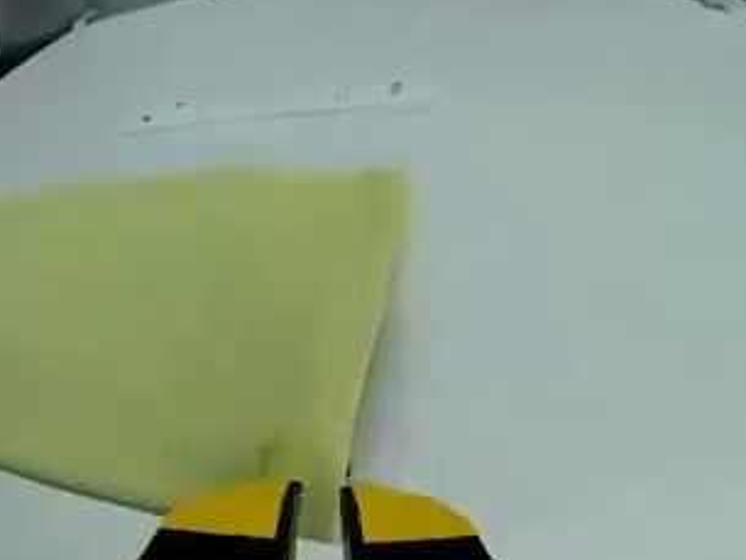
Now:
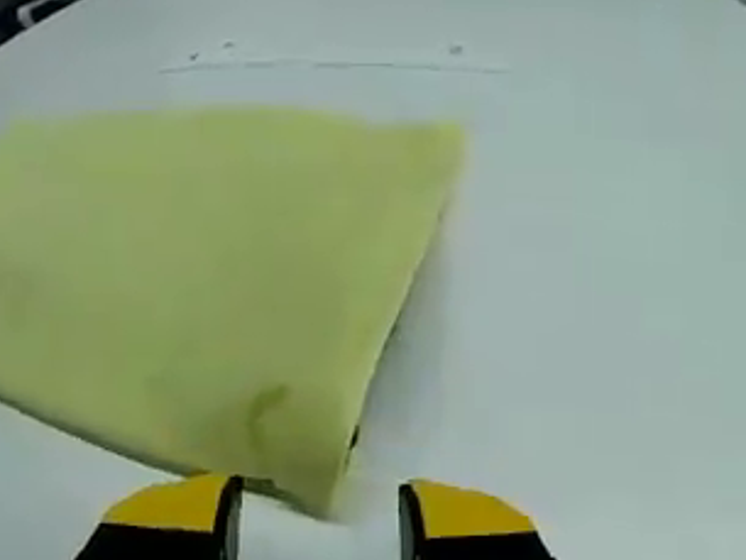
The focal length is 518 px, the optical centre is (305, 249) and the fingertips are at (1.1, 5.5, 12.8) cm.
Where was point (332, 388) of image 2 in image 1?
[318, 430]
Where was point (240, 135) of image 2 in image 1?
[203, 201]
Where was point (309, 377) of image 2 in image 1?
[294, 423]
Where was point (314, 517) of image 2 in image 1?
[320, 541]
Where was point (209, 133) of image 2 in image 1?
[172, 201]
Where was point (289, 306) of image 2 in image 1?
[267, 361]
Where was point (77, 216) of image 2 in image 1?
[57, 296]
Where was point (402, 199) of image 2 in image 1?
[360, 246]
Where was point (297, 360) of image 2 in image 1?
[279, 408]
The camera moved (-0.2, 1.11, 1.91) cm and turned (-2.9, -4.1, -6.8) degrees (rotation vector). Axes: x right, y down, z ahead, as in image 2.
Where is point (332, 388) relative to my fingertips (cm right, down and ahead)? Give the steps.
In image 1: (318, 430)
Lens distortion: too large to triangulate
Depth ≈ 15.2 cm
Right of the camera = (x - centre x) · depth / focal length = (332 - 305) · 15.2 / 518 = 0.8 cm
Down from the camera = (y - centre y) · depth / focal length = (388 - 249) · 15.2 / 518 = 4.1 cm
Offset = (right, down, depth) - fingertips = (0.8, 4.1, 15.2) - (1.1, 5.5, 12.8) = (-0.3, -1.4, 2.4) cm
Between the fingers? no
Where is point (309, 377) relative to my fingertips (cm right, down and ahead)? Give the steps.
In image 1: (294, 423)
Lens distortion: too large to triangulate
Depth ≈ 16.0 cm
Right of the camera = (x - centre x) · depth / focal length = (309 - 305) · 16.0 / 518 = 0.1 cm
Down from the camera = (y - centre y) · depth / focal length = (377 - 249) · 16.0 / 518 = 4.0 cm
Offset = (right, down, depth) - fingertips = (0.1, 4.0, 16.0) - (1.1, 5.5, 12.8) = (-1.0, -1.5, 3.2) cm
Between the fingers? no
